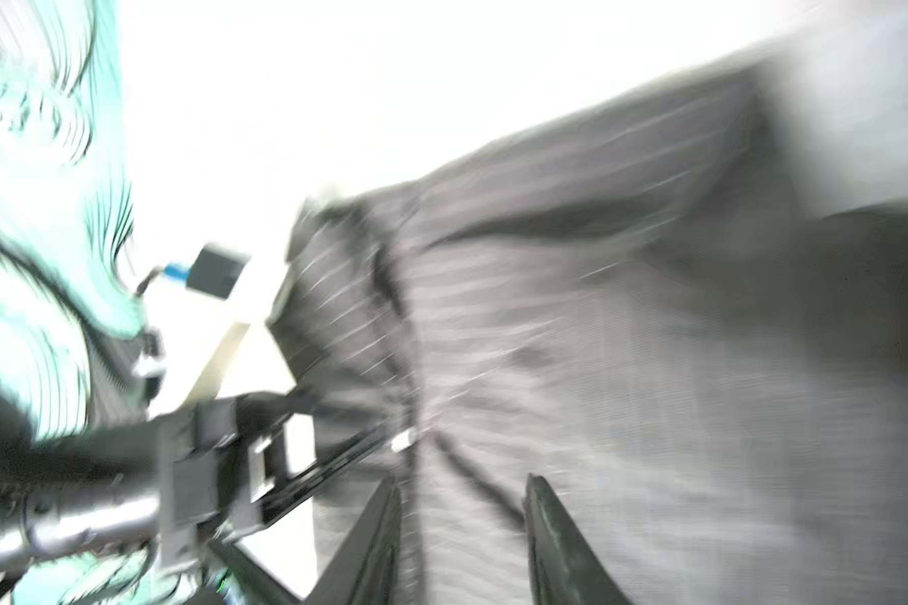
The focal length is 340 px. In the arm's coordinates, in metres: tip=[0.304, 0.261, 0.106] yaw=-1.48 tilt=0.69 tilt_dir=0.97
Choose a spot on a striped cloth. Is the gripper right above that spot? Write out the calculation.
Striped cloth: at (619, 343)
Where the gripper would land: (556, 394)
Error right in the image ≈ 0.030 m
Error up in the image ≈ 0.026 m
Image right, in the arm's axes = (cos(yaw), sin(yaw)) = (cos(-1.48), sin(-1.48)) = (0.091, -0.996)
Image up, in the arm's axes = (-sin(yaw), cos(yaw)) = (0.996, 0.091)
Move = error right * image right + error up * image up = 0.030 * (0.091, -0.996) + 0.026 * (0.996, 0.091) = (0.029, -0.028) m
New position = tip + move = (0.304, 0.261) + (0.029, -0.028) = (0.333, 0.233) m
Length of the move = sqrt(0.029^2 + (-0.028)^2) = 0.040 m
Lined up (within 0.02 m)? 0.040 >= 0.02, so no
